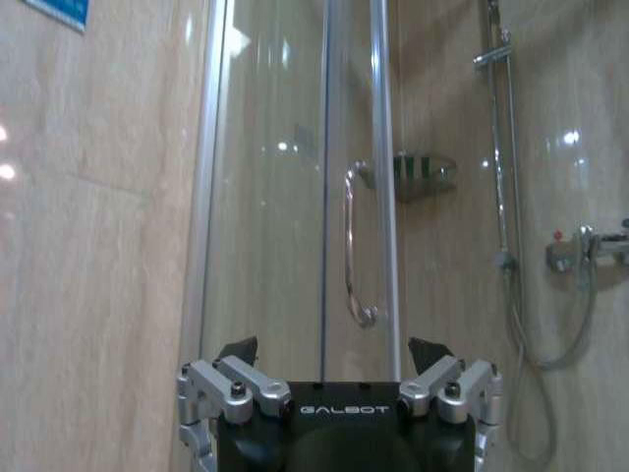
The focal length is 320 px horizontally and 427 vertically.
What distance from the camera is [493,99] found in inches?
44.06

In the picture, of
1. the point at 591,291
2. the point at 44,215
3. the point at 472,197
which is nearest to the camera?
the point at 44,215

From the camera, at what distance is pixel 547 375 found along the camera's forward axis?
90.3 cm

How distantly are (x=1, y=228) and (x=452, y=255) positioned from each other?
119.0 centimetres

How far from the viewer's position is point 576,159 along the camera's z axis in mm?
932

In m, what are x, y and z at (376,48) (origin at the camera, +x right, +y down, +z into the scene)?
(0.081, -0.201, 0.450)

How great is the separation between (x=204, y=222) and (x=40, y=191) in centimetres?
27.8

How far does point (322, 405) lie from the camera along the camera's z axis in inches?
5.16

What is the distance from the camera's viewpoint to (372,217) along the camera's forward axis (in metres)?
0.416

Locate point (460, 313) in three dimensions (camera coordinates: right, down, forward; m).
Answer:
(0.489, 0.189, 1.109)

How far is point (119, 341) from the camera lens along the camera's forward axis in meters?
0.601

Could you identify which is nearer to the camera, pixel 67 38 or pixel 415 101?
pixel 67 38

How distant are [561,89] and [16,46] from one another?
133.6cm

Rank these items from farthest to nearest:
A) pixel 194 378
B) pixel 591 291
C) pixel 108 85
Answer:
pixel 591 291, pixel 108 85, pixel 194 378

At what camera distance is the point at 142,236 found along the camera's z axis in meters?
0.649

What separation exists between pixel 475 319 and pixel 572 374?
27.2 centimetres

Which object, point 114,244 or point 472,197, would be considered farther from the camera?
point 472,197

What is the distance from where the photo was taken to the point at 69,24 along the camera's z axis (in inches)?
23.75

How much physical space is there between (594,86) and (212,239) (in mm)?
1096

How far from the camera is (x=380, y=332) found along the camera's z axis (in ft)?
1.262

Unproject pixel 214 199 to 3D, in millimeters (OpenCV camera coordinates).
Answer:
(-230, -68, 709)

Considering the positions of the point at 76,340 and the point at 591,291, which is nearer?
the point at 76,340

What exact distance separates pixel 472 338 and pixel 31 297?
1.133m
